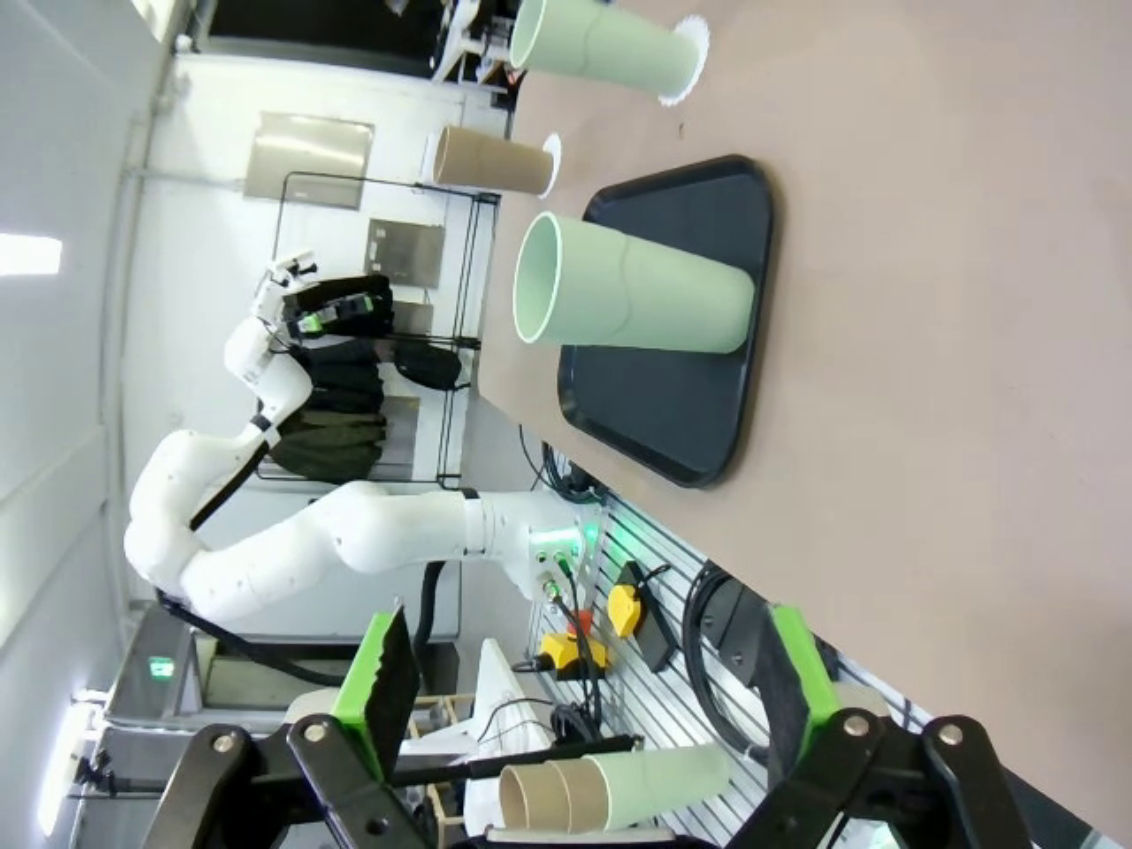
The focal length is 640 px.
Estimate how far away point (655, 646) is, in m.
0.80
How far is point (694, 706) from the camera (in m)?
0.73
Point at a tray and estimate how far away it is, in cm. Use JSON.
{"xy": [669, 407], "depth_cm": 55.2}
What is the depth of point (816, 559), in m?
0.38
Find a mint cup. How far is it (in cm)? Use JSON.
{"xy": [595, 283], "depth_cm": 38.4}
